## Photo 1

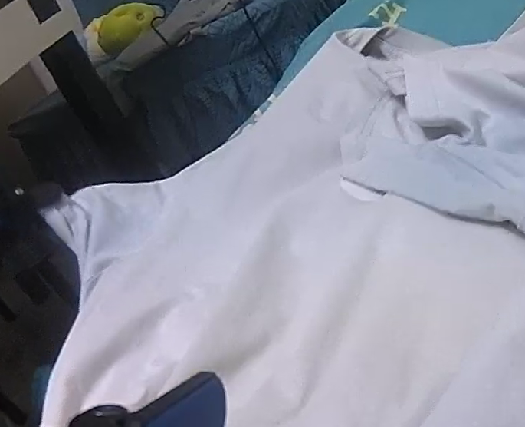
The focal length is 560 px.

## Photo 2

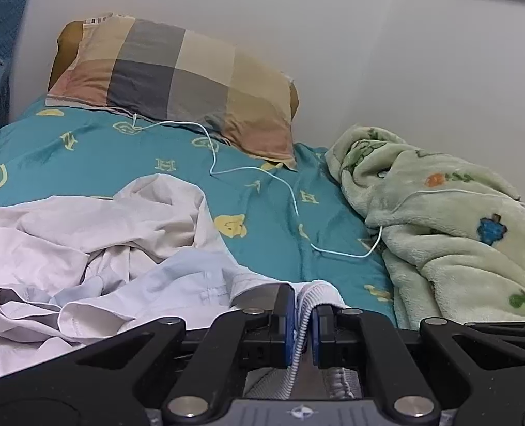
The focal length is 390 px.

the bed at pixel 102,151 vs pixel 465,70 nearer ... bed at pixel 102,151
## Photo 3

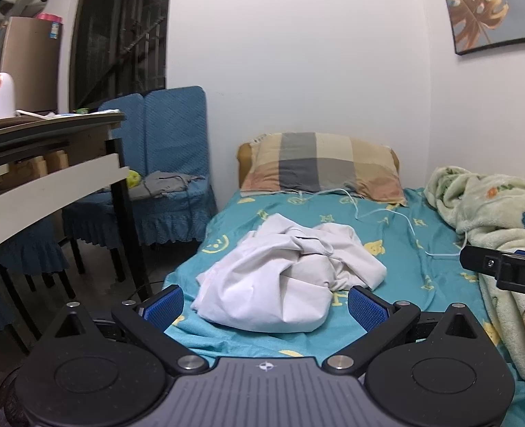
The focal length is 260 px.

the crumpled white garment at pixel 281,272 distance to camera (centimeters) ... 39.3
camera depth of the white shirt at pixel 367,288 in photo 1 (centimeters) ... 29.1
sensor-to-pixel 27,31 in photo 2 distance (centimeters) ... 104.9
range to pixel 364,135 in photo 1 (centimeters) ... 39.8
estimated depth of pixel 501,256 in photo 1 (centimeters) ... 25.7
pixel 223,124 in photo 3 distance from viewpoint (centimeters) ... 137.7
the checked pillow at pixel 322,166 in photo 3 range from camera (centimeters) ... 111.1
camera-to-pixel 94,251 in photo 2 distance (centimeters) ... 36.8
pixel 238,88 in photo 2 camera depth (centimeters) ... 113.0
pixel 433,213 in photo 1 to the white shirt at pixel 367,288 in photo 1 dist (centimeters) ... 5.9
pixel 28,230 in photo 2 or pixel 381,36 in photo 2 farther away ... pixel 381,36 in photo 2
